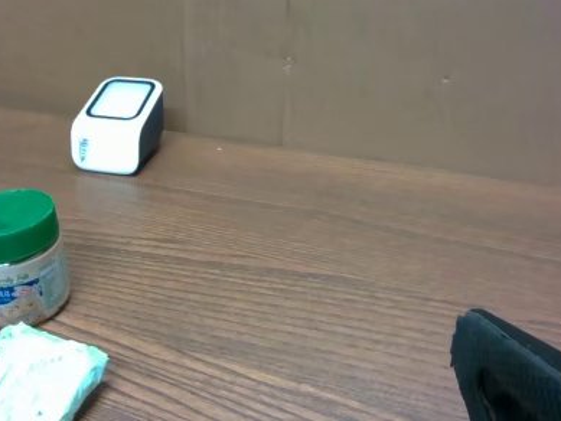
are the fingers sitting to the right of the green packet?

yep

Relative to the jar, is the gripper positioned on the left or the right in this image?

right

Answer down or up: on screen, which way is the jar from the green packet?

up

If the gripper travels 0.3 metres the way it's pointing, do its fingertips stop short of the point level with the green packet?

nope

